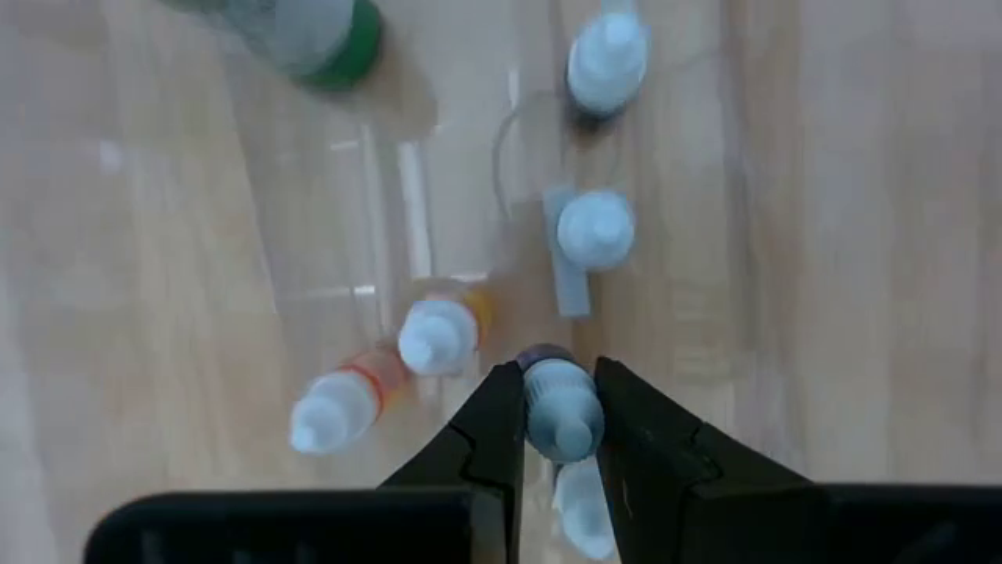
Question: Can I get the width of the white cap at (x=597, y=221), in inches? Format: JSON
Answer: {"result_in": 0.7}

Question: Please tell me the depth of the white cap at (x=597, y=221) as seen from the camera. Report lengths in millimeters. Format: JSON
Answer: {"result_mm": 119}

